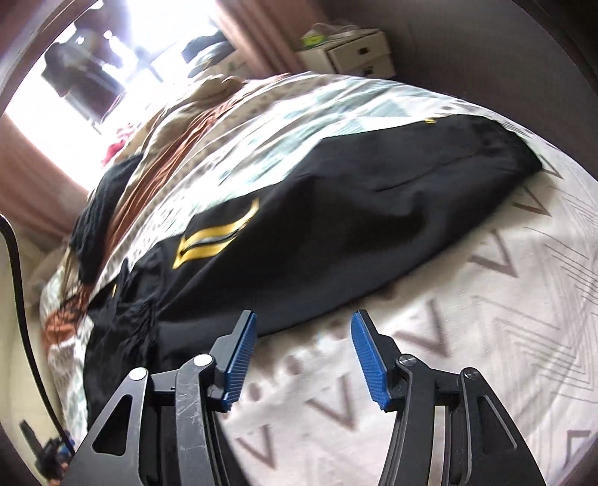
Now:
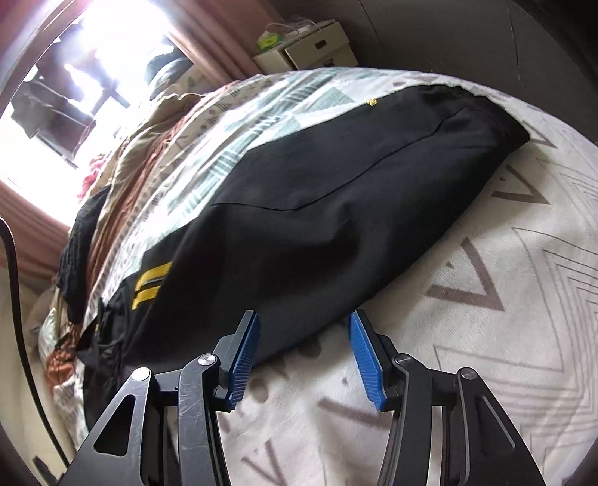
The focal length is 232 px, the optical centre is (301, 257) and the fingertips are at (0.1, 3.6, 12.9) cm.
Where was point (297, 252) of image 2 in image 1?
[379, 221]
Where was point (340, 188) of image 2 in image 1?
[411, 181]
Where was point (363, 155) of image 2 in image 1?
[423, 161]
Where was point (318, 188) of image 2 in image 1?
[393, 178]
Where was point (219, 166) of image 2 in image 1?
[280, 149]
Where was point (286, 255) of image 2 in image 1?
[369, 222]
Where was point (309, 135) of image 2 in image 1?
[377, 137]
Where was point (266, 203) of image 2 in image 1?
[350, 182]
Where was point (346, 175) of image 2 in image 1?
[415, 172]
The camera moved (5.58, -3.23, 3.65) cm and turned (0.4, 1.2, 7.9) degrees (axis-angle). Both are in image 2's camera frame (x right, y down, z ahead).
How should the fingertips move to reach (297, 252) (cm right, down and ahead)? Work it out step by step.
In image 1: (379, 221)
Lens distortion: small
Corrected for the turn = (379, 221) rotated by (-0.4, -1.2, -7.9) degrees = (368, 213)
Shift in x = 368 - 297 = 71 px
Pixels from centre = 368 - 301 = 67 px
Depth = (focal length * move right - pixels from centre * move ahead) / shift = (232 * 5.58 - 67 * 3.65) / 71 = (1294.56 - 244.55) / 71 = 1050.01 / 71 = 14.8 cm
Right of the camera = (x - centre x) * depth / focal length = (297 - 301) * 14.8 / 232 = -0.3 cm
Down from the camera = (y - centre y) * depth / focal length = (252 - 257) * 14.8 / 232 = -0.3 cm
From the fingertips = (right, down, depth) - fingertips = (-0.3, -0.3, 14.8) - (0.1, 3.6, 12.9) = (-0.4, -3.9, 1.9) cm
Between the fingers? no
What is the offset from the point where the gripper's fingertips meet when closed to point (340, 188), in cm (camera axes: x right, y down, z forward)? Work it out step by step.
In image 1: (411, 181)
Lens distortion: too large to triangulate
Depth by eye ≈ 14.8 cm
Right of the camera ≈ 2.6 cm
Down from the camera ≈ -4.6 cm
From the fingertips = (right, down, depth) - fingertips = (2.6, -4.6, 14.8) - (0.1, 3.6, 12.9) = (2.5, -8.2, 1.9) cm
Between the fingers? no
